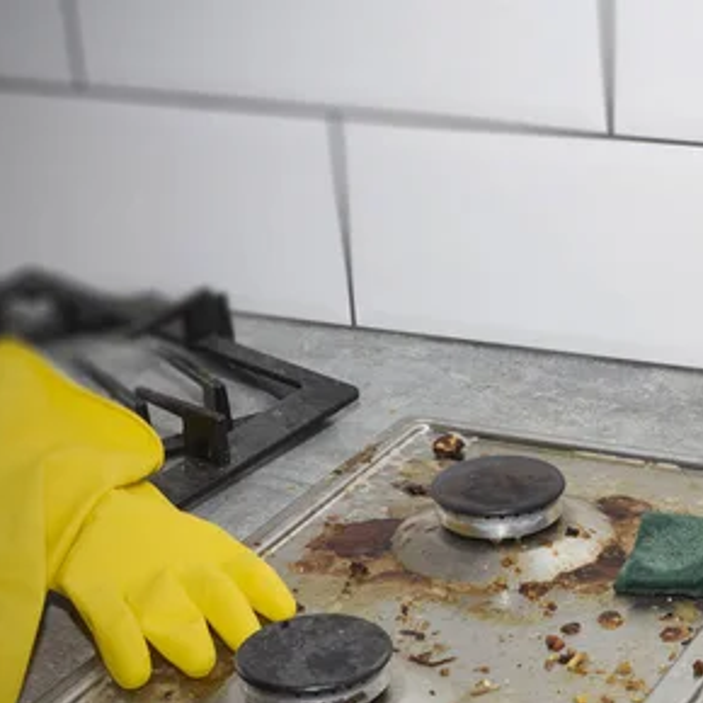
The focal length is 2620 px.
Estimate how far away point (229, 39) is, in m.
1.60
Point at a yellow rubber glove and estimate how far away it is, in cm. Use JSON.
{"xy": [163, 585], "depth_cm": 126.1}
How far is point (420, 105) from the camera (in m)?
1.57
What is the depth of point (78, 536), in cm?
128.0
